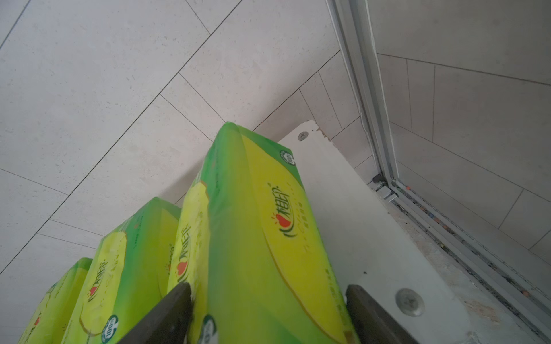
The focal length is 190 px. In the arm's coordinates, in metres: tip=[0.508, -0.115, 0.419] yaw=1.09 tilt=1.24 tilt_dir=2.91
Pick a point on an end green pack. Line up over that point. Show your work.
End green pack: pixel (268, 223)
Where the gripper would land: (268, 291)
Gap right in the picture: about 0.015 m
Gap up in the picture: about 0.021 m
Picture right, in the arm's axes = (cos(yaw), sin(yaw)) = (cos(1.09), sin(1.09)) = (0.462, 0.887)
Picture up, in the arm's axes = (-sin(yaw), cos(yaw)) = (-0.887, 0.462)
Move = gap right * picture right + gap up * picture up = 0.015 * (0.462, 0.887) + 0.021 * (-0.887, 0.462) = (-0.012, 0.023) m
Goal = tip + move = (0.508, -0.115) + (-0.012, 0.023) = (0.496, -0.092) m
Length of the move = sqrt((-0.012)^2 + 0.023^2) = 0.026 m
Lined up to begin with (within 0.02 m)? 0.026 >= 0.02, so no
